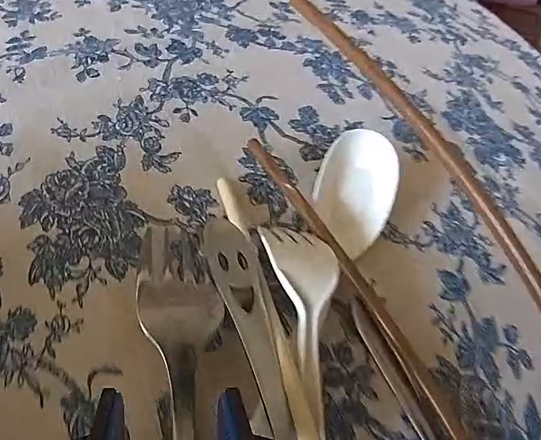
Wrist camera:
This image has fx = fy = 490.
- Find the depth of the spot at pixel (407, 262). Report lengths in cm. No need to be exact. Spell it out.
- nineteen centimetres
- Say whether the spot at pixel (228, 117) is located less than 12 centimetres from the camera that shot this. Reply YES or NO.
- NO
- The spot at pixel (63, 301) — depth (cm)? No need to be exact. Spell it out.
- fifteen centimetres
